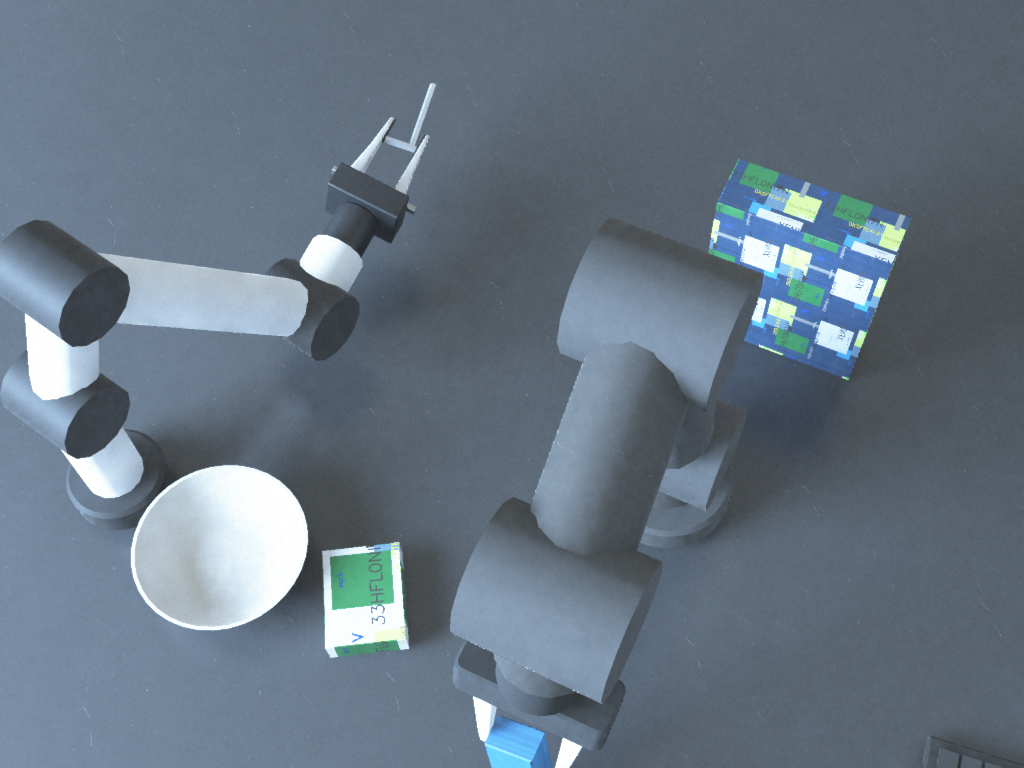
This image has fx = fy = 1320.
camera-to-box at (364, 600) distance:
1.19 meters
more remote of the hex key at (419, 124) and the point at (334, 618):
The hex key at (419, 124)
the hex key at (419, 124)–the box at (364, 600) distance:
0.50 meters
